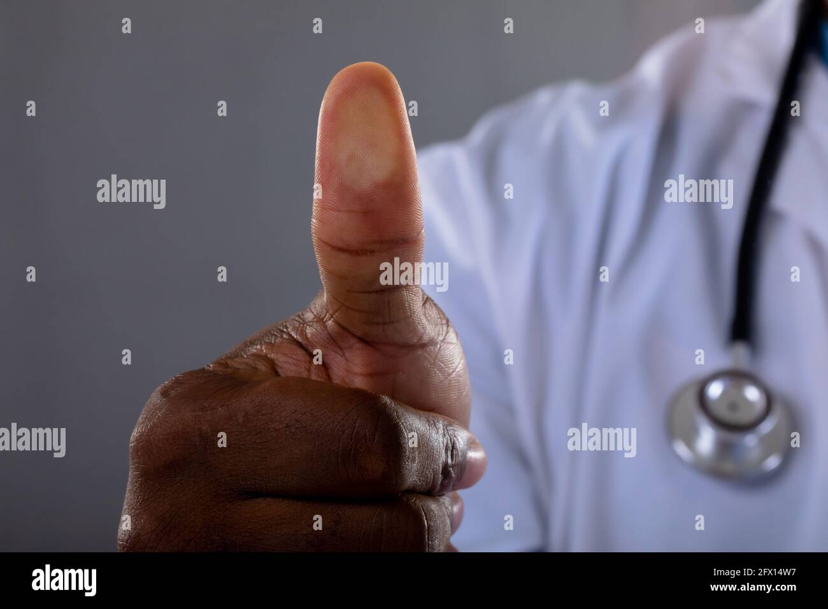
Along the camera's viewing axis, the stethoscope chest piece is 335 mm out.
Along the camera's viewing axis, pixel 189,65 is 330 mm out.
Along the camera's viewing axis, pixel 818,202 is 371 mm out.
Along the camera's viewing axis, pixel 725,75 is 416 mm out.
Along the camera's viewing axis, pixel 292,471 is 251 mm out.
The estimated distance from the stethoscope chest piece located at 729,426 to pixel 725,75 is 167 mm.
Going straight from pixel 189,65 to pixel 292,471 covers 157 mm.
